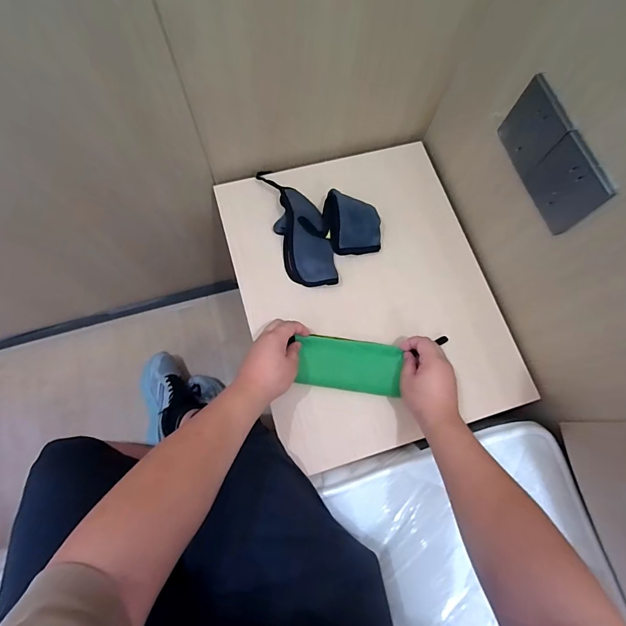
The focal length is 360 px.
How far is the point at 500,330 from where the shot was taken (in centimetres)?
58.0

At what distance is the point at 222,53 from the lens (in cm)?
43.0

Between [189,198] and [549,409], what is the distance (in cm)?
70.2

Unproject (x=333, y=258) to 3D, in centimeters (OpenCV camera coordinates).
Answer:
(3.3, -8.9, 58.8)

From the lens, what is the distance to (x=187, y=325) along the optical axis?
41.37 inches

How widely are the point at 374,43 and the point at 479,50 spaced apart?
0.14m

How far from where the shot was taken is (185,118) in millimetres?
499

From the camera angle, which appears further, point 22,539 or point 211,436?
point 22,539

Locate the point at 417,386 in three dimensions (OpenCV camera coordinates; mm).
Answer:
(138, 97, 474)

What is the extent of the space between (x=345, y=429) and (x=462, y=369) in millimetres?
208

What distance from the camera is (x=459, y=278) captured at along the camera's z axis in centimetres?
60.1

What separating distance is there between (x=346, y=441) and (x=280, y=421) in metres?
0.10

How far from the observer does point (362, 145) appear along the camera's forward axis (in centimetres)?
66.4

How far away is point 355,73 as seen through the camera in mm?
526

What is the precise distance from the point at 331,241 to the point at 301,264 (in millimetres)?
63

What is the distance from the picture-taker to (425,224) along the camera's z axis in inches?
24.69

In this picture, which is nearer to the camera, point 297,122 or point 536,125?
point 536,125

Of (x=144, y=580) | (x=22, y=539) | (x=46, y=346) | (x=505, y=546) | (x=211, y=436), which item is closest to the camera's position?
(x=144, y=580)

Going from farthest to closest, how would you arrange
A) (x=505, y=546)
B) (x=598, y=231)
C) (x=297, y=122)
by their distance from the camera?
(x=297, y=122)
(x=598, y=231)
(x=505, y=546)

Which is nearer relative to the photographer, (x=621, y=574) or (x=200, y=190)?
(x=621, y=574)

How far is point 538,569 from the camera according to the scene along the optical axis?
276 mm

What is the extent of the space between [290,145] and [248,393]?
423 millimetres

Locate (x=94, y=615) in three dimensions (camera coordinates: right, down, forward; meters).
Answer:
(-0.141, 0.196, 0.232)
